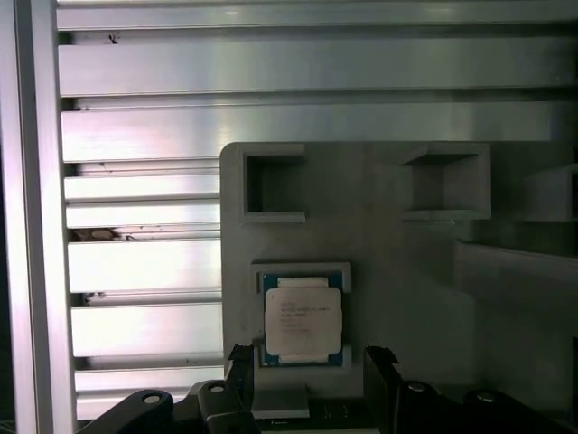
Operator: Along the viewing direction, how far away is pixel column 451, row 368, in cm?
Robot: 22 cm.
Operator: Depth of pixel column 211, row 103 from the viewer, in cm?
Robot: Looks like 22 cm.
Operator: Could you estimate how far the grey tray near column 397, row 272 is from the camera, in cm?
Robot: 22 cm or so.
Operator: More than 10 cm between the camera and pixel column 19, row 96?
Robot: Yep
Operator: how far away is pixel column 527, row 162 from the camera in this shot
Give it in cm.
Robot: Somewhere near 22 cm.
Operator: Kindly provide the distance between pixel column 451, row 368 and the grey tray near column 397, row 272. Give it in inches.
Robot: Around 3 in.
